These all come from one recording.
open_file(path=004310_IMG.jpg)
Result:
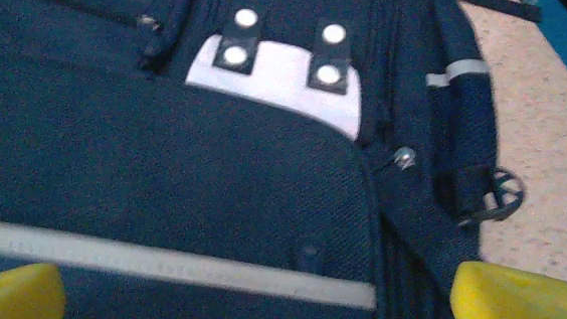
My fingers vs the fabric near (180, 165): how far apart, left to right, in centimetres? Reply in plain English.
From here, 3.4 cm left.
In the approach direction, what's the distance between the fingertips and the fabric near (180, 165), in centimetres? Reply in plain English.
Approximately 9.0 cm.
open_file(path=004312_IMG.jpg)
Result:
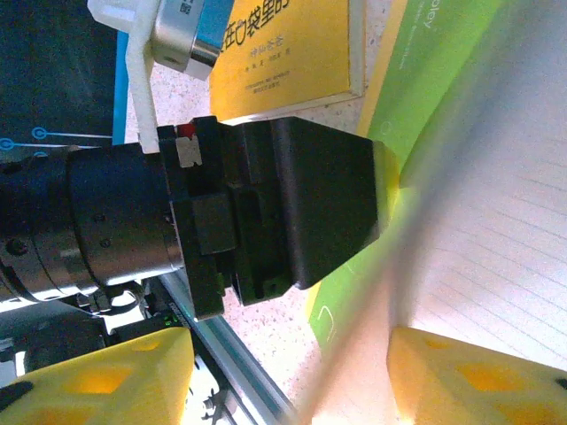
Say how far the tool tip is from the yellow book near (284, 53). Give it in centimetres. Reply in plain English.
17.6 cm in a straight line.
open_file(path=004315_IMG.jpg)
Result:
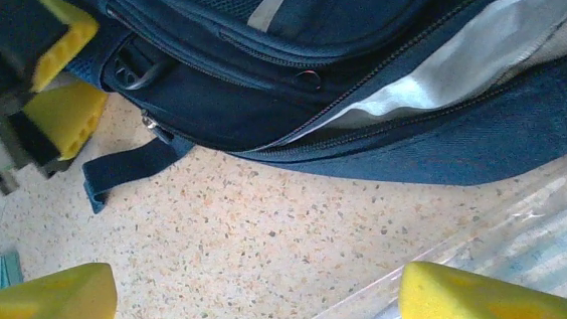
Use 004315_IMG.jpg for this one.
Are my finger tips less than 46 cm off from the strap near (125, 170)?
yes
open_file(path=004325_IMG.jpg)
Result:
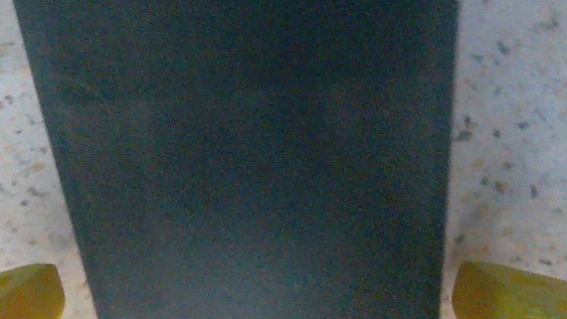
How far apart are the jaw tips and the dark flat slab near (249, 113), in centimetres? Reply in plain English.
The fingertips are 4.0 cm from the dark flat slab near (249, 113).
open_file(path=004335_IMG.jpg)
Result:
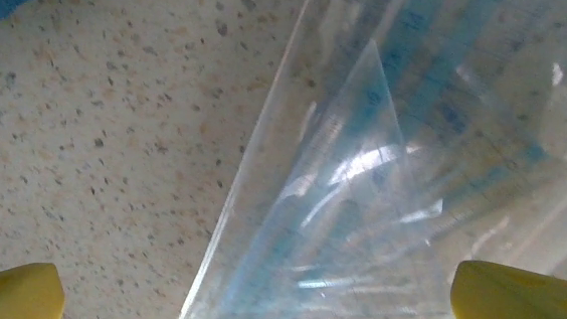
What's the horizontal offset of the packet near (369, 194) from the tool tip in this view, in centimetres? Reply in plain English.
I'd say 3.3 cm right.
